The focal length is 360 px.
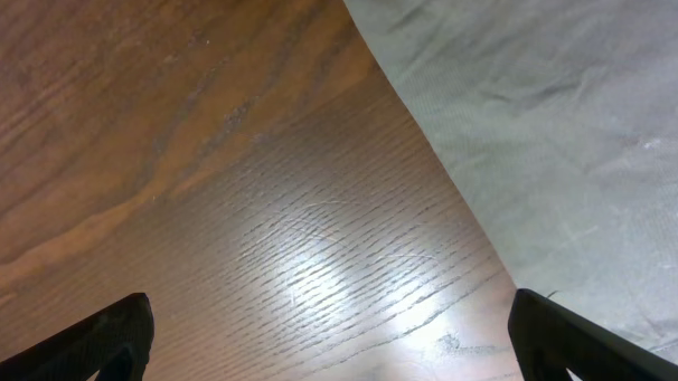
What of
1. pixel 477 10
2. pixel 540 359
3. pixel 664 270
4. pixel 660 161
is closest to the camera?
pixel 540 359

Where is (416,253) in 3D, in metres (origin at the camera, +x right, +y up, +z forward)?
(0.049, -0.040, 0.232)

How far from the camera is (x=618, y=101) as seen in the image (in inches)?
7.89

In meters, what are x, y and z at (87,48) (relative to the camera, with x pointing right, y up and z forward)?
(-0.137, 0.078, 0.191)

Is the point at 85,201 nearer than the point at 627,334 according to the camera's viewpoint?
Yes

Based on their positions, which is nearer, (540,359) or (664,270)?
(540,359)

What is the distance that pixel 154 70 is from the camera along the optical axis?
195mm

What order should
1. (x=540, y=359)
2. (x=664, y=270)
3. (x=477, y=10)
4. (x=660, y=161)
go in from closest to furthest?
(x=540, y=359), (x=477, y=10), (x=660, y=161), (x=664, y=270)

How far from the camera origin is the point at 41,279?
0.240m

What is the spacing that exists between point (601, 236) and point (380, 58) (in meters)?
0.174

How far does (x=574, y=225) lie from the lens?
225 millimetres

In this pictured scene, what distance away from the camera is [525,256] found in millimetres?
232

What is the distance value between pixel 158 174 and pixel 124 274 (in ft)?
0.255

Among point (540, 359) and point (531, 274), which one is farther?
point (531, 274)

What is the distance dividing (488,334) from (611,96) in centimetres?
16.6

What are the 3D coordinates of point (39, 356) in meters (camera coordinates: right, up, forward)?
(-0.054, -0.030, 0.063)

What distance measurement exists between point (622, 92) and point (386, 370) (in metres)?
0.228

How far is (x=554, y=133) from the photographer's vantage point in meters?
0.207

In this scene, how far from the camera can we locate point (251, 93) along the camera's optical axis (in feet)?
0.654

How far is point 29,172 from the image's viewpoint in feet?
0.704

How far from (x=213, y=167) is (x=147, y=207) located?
0.052 meters

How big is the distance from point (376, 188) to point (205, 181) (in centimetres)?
10.3

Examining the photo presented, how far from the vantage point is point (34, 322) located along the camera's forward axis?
251 millimetres
